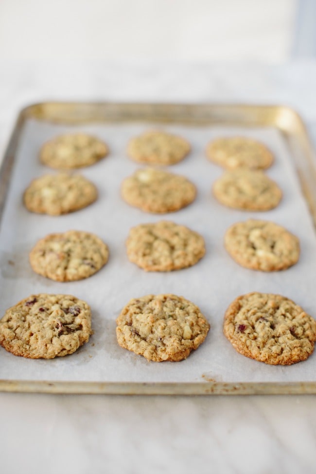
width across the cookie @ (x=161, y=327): 8 centimeters
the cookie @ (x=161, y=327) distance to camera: 67 centimeters
